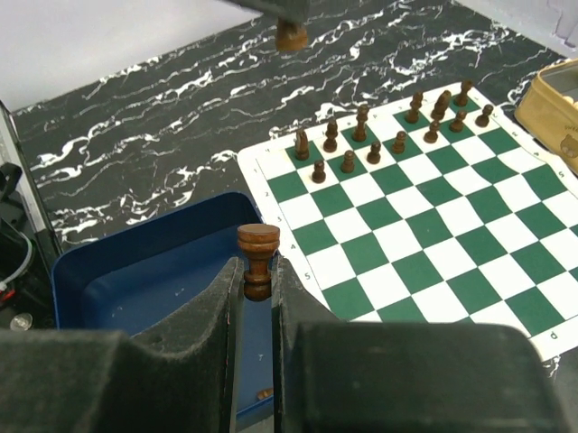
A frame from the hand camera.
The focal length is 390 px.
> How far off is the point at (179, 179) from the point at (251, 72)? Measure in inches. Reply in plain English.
About 8.4 inches.
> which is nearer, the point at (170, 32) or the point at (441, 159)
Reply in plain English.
The point at (441, 159).
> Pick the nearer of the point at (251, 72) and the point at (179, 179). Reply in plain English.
The point at (179, 179) is nearer the lens.
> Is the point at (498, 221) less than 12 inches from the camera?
nope
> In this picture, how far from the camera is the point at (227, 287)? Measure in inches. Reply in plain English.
Roughly 4.3 inches.
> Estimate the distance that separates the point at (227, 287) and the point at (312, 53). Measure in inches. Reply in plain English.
About 21.7 inches.
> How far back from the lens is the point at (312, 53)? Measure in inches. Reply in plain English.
Depth: 23.2 inches.
